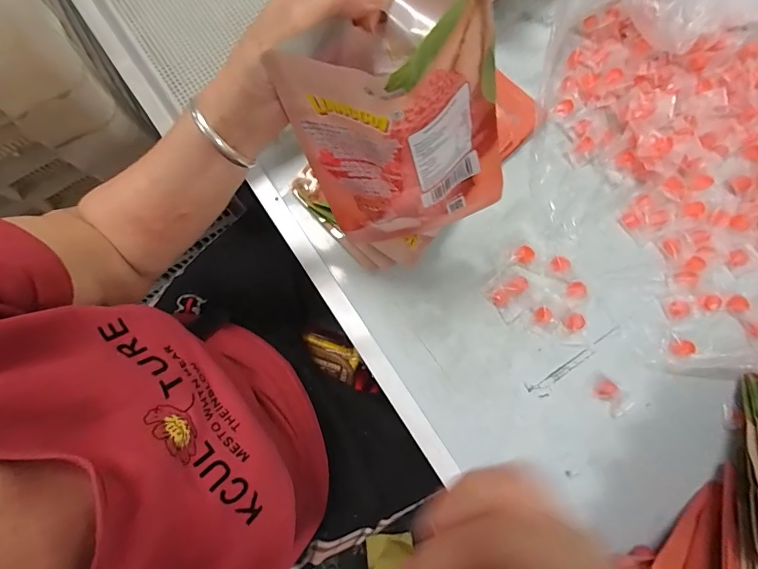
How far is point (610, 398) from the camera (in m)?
0.445
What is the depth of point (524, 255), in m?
0.475
